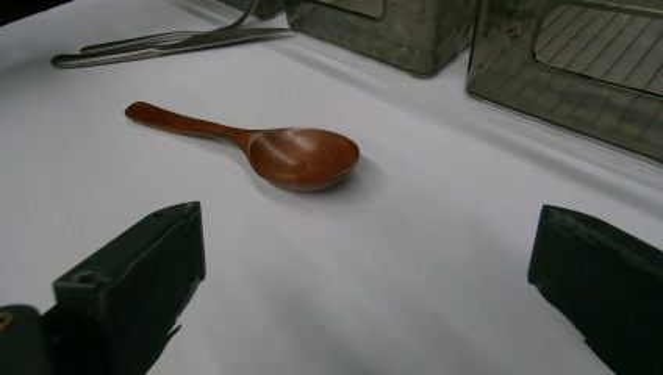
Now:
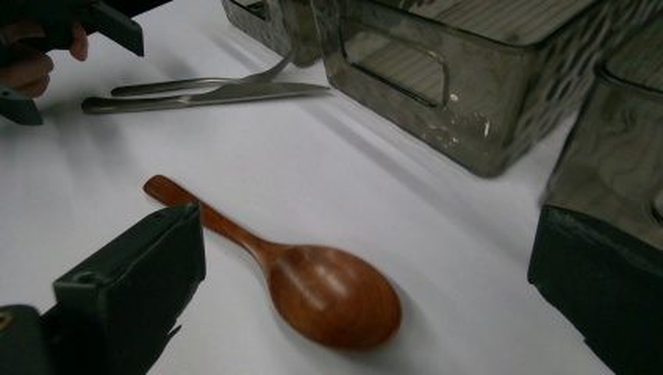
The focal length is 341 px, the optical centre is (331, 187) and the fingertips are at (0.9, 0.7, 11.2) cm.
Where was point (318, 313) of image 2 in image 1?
[292, 168]
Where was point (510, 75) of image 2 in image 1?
out of view
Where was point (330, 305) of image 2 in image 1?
[302, 161]
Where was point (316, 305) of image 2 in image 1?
[290, 163]
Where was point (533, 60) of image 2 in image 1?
out of view
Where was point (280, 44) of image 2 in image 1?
[243, 0]
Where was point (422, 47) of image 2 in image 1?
out of view
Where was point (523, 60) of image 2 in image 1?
out of view
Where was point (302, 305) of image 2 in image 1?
[279, 165]
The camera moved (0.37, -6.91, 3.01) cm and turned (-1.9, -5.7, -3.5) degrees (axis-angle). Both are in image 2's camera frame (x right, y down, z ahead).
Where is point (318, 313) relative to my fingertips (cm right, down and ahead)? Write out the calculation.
Same point in image 1: (292, 168)
Lens distortion: small
With the camera's turn undone = (292, 168) rotated by (1.9, 5.7, 3.5) degrees = (328, 155)
Parallax in y = 155 - 313 = -158 px
Pixels from centre = 155 - 187 = -32 px
Depth = (focal length * move down - pixels from centre * move ahead) / parallax = (341 * (-6.91) - (-32) * 3.01) / (-158) = (-2356.31 - (-96.32)) / (-158) = -2259.99 / (-158) = 14.3 cm
Right of the camera = (x - centre x) * depth / focal length = (318 - 331) * 14.3 / 341 = -0.5 cm
Down from the camera = (y - centre y) * depth / focal length = (313 - 187) * 14.3 / 341 = 5.3 cm
Offset = (right, down, depth) - fingertips = (-0.5, 5.3, 14.3) - (0.9, 0.7, 11.2) = (-1.4, 4.6, 3.1) cm
Would the fingertips close on that exact spot? no
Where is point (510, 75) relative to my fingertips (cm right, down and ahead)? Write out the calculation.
Same point in image 1: out of view, so can't triangulate
Depth ≈ 13.3 cm
Right of the camera = (x - centre x) * depth / focal length = (510 - 331) * 13.3 / 341 = 7.0 cm
Down from the camera = (y - centre y) * depth / focal length = (75 - 187) * 13.3 / 341 = -4.4 cm
Offset = (right, down, depth) - fingertips = (7.0, -4.4, 13.3) - (0.9, 0.7, 11.2) = (6.1, -5.1, 2.1) cm
Would the fingertips close on that exact spot? no
